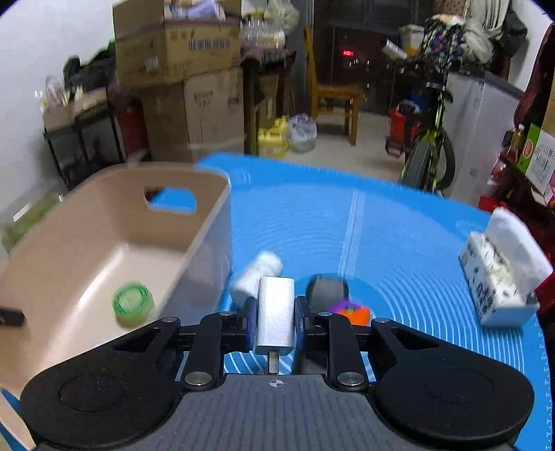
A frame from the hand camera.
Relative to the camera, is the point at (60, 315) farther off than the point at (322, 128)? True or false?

False.

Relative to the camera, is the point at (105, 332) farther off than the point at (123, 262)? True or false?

False.

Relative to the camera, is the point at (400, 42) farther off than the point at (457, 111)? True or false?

True.

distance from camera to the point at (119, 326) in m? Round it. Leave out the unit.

0.25

